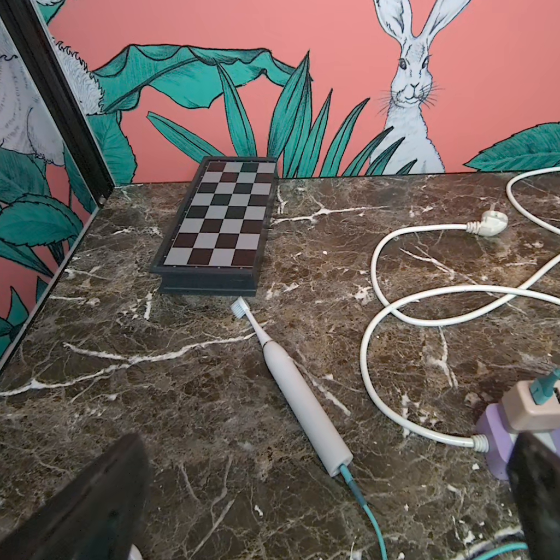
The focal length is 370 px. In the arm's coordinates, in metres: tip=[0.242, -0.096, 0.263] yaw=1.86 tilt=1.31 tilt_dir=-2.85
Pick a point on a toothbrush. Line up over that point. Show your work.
Toothbrush: pixel (336, 457)
Where the gripper would land: below the image
Offset right in the image ≈ 0.011 m
Offset up in the image ≈ 0.081 m
Image right, in the arm's axes = (cos(yaw), sin(yaw)) = (cos(1.86), sin(1.86)) = (-0.285, 0.958)
Image up, in the arm's axes = (-sin(yaw), cos(yaw)) = (-0.958, -0.285)
Move = offset right · image right + offset up · image up = 0.011 · (-0.285, 0.958) + 0.081 · (-0.958, -0.285) = (-0.081, -0.013) m
Goal = tip + move = (0.242, -0.096) + (-0.081, -0.013) = (0.161, -0.109) m
Length of the move = √((-0.081)² + (-0.013)²) = 0.082 m
Lined up already (within 0.02 m)? 0.082 ≥ 0.02, so no
